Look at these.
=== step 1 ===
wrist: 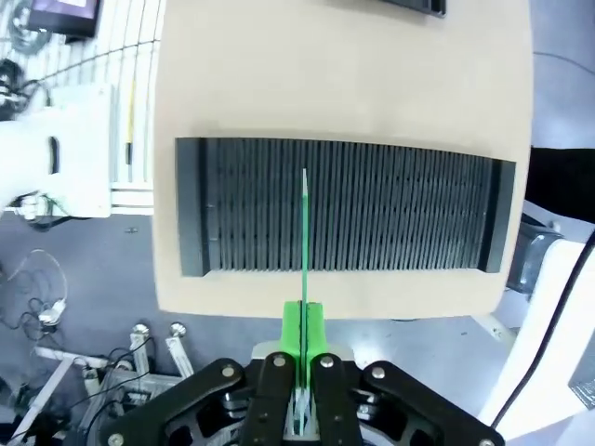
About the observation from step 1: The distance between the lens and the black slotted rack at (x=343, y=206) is 43.9 centimetres.
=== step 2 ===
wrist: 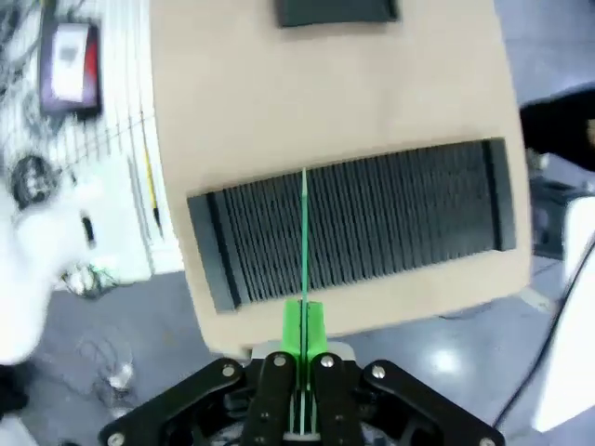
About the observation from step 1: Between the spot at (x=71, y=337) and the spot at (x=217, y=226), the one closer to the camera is the spot at (x=217, y=226).
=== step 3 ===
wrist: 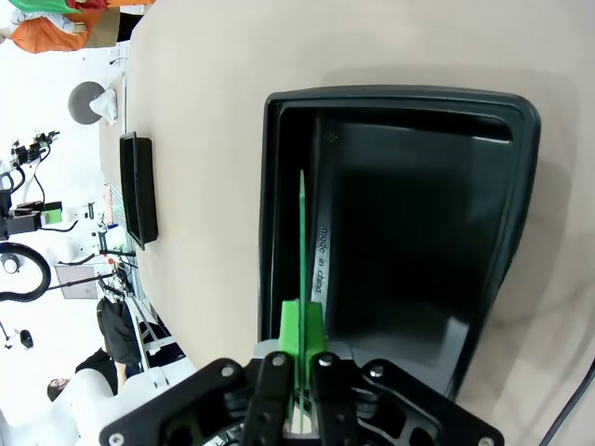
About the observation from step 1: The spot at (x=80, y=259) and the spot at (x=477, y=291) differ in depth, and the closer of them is the spot at (x=477, y=291).
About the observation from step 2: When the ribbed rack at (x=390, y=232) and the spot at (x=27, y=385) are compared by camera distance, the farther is the spot at (x=27, y=385).
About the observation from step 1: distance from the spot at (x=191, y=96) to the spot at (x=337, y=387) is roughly 41.2 centimetres
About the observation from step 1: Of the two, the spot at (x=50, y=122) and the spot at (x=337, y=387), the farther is the spot at (x=50, y=122).
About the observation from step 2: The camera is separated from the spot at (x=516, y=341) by 151.2 centimetres.
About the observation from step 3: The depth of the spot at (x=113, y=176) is 168.1 centimetres.
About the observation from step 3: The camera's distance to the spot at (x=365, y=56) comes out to 15.3 centimetres.
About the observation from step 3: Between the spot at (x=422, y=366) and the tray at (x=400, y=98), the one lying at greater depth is the spot at (x=422, y=366).
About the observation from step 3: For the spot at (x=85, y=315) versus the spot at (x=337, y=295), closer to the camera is the spot at (x=337, y=295).
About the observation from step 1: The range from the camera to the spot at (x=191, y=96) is 40.0 centimetres.
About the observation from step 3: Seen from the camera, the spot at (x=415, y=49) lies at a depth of 13.0 centimetres.
